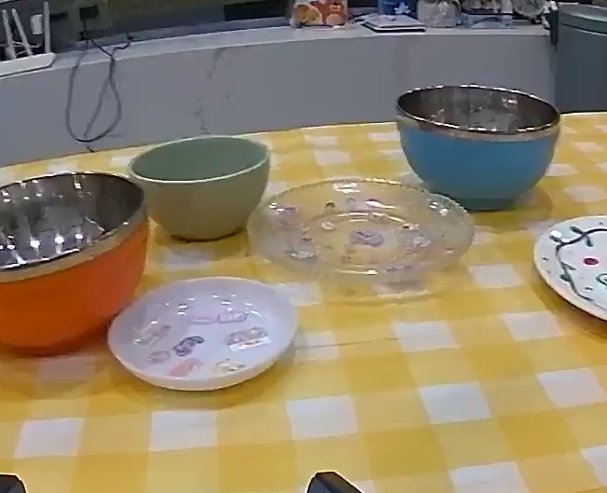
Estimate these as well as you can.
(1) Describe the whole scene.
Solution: Three bowls, coloured orange, green and blue, sit on a table with a yellow and white cloth. Among them are a clear decorated plate, a shallow white dish with small pictures on it, and a white painted plate at the right edge. Behind the table is a pale counter or ledge with assorted items on it.
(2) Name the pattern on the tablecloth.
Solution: Yellow and white checks
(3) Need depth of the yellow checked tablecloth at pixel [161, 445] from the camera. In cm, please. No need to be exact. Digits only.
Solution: 29
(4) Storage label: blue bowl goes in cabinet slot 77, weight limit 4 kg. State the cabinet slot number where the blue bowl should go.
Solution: The blue bowl should go in cabinet slot 77.
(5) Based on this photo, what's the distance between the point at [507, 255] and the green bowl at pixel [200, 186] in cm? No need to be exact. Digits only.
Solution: 20
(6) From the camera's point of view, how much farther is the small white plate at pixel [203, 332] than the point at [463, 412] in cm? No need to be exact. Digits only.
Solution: 6
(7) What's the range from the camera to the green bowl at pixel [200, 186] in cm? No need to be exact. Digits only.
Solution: 43
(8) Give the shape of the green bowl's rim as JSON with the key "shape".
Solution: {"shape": "round"}
